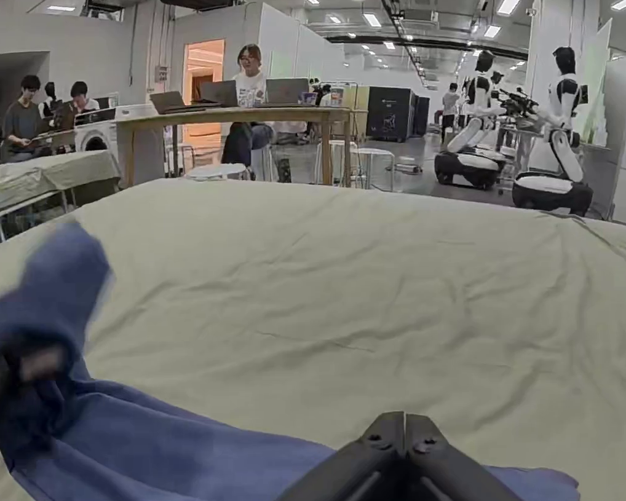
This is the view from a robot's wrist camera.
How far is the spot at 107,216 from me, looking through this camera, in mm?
Estimated at 941 millimeters.

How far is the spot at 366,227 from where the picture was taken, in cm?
78.5 centimeters from the camera.

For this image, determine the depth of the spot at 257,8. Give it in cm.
Estimated at 604.9 centimeters.

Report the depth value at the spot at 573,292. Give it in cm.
It's roughly 46.7 centimeters from the lens.

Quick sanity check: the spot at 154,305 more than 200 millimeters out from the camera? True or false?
true

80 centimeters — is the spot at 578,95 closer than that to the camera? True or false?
false

